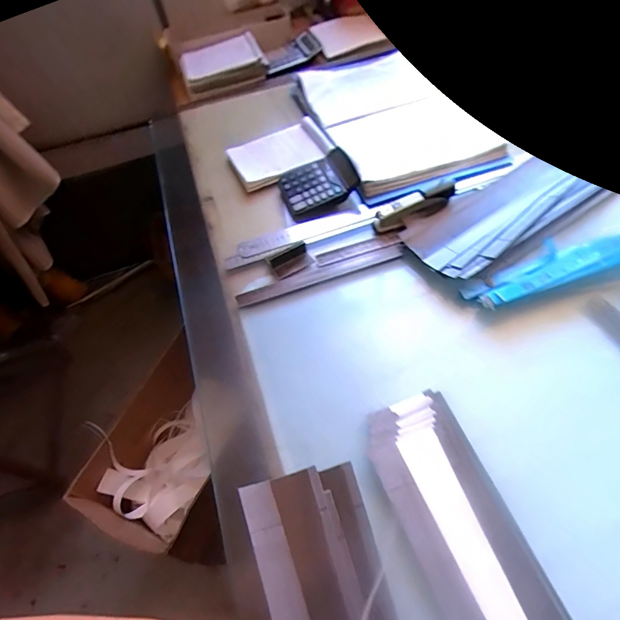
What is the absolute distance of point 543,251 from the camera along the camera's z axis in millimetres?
633

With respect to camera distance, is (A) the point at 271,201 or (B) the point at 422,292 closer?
(B) the point at 422,292

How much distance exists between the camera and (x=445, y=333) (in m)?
0.610

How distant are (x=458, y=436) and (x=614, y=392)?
220 millimetres

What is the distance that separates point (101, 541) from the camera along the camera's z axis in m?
1.183

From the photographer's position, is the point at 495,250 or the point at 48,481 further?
the point at 48,481

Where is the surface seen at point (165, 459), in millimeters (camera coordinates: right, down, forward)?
(-366, 380, 1009)

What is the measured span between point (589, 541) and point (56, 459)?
139.7cm

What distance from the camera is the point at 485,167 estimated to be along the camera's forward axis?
0.798 metres

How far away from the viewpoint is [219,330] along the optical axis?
3.459ft

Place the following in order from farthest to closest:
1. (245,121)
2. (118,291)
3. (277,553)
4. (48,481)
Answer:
(118,291) → (48,481) → (245,121) → (277,553)

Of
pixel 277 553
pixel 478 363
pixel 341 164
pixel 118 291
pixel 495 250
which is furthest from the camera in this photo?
pixel 118 291

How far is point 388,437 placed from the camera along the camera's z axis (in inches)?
19.60

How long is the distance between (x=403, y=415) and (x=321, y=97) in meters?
0.842

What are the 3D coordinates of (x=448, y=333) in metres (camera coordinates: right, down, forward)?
(0.213, 0.036, 0.610)

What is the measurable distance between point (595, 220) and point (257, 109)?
0.805 meters

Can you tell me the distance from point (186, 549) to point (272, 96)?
108.2 cm

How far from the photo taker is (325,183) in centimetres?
78.5

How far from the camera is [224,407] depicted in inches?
40.83

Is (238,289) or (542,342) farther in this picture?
(238,289)

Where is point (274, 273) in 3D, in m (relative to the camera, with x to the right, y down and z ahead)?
(-0.062, -0.063, 0.690)

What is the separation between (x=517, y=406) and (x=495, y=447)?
6.9 cm

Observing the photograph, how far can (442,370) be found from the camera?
1.876 feet
